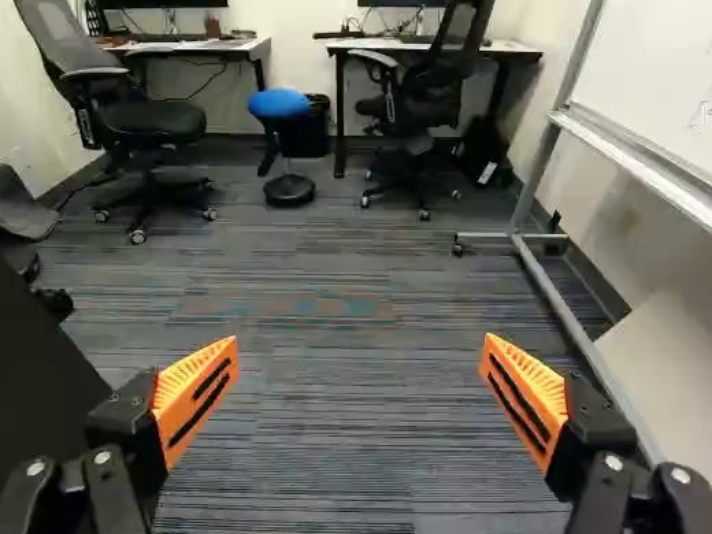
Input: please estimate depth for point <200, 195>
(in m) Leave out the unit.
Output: 2.03
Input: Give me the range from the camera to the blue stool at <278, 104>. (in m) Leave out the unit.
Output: 1.59
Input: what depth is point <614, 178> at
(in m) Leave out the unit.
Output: 1.32
